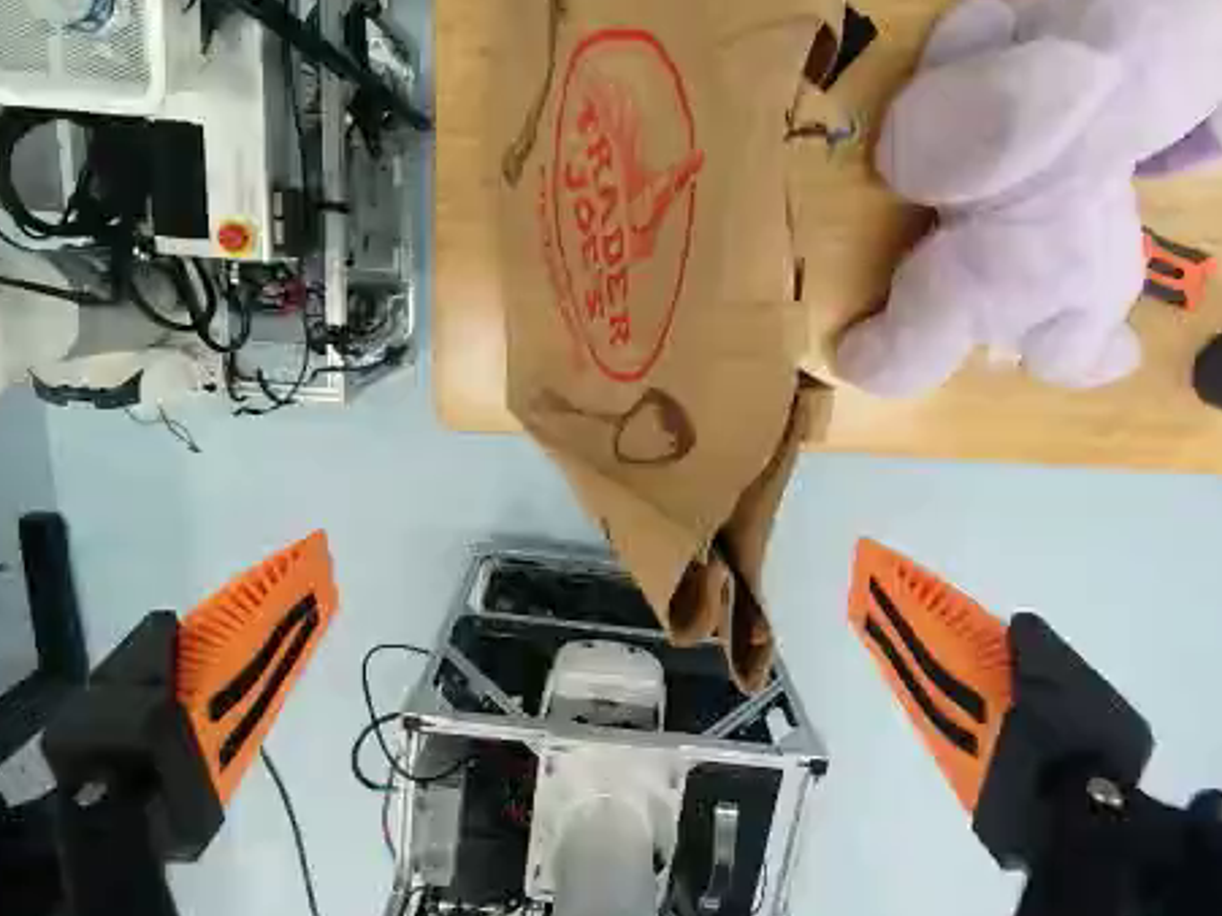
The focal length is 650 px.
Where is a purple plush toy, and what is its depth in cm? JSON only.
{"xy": [1112, 77], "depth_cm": 34.1}
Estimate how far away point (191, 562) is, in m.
1.397
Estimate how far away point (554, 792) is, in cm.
83.5
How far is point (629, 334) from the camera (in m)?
0.363
